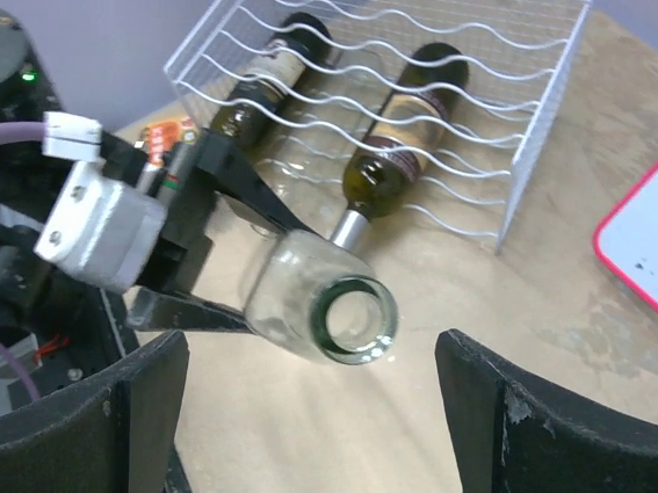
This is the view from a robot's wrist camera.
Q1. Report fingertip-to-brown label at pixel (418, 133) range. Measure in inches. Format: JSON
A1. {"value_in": 16.7}

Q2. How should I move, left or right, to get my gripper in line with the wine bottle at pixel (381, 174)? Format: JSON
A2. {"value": "right"}

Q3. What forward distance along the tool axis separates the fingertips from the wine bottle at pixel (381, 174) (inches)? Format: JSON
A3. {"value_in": 12.9}

